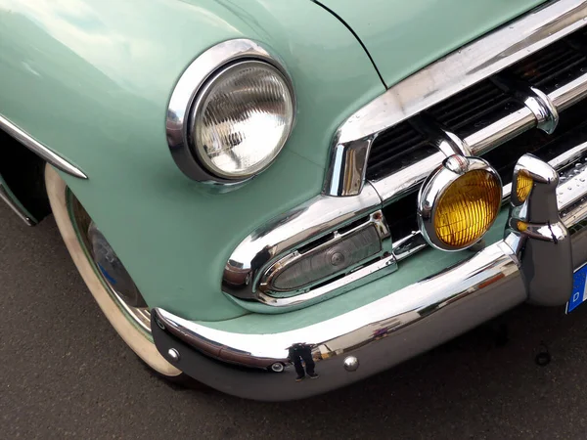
more distant: the chrome headlight bezel or the car tire: car tire
true width of the chrome headlight bezel (m): 0.2
longest side of the clear turn signal lens at (326, 260) (m): 0.2
